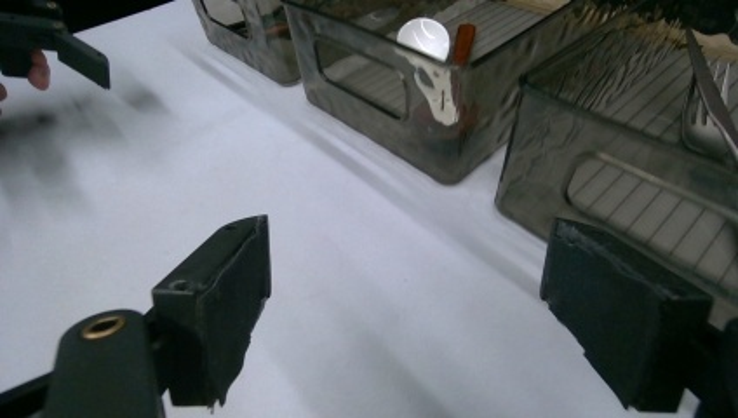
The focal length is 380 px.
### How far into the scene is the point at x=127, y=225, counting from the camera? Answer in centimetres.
22.9 centimetres.

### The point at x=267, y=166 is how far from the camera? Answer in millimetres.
252 millimetres.

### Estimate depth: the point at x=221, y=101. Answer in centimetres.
31.3 centimetres.

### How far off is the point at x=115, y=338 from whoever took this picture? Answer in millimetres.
57 millimetres.

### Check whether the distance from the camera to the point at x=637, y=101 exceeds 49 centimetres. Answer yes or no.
No.

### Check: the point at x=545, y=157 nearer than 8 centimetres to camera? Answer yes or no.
No.

